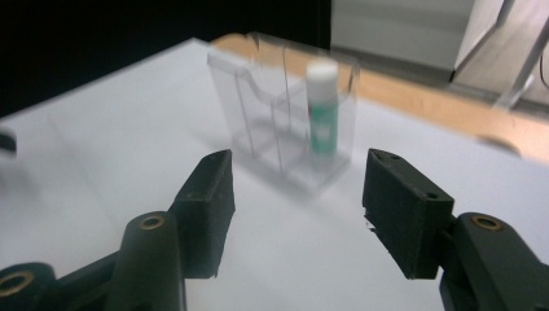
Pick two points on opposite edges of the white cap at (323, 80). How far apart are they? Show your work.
Actual span ≈ 2.7 cm
Opposite edges: (306, 80), (337, 80)
Span in the image = 337 − 306 = 31 px
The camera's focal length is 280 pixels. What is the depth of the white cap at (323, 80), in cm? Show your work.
Depth = focal length × actual span ÷ span in the image = 280 × 2.7 ÷ 31 = 24.4 cm
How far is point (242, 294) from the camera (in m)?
0.191
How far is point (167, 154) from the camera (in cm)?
31.3
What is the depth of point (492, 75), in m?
1.639
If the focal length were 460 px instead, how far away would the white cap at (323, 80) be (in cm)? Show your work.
Depth = focal length × actual span ÷ span in the image = 460 × 2.7 ÷ 31 = 40.1 cm
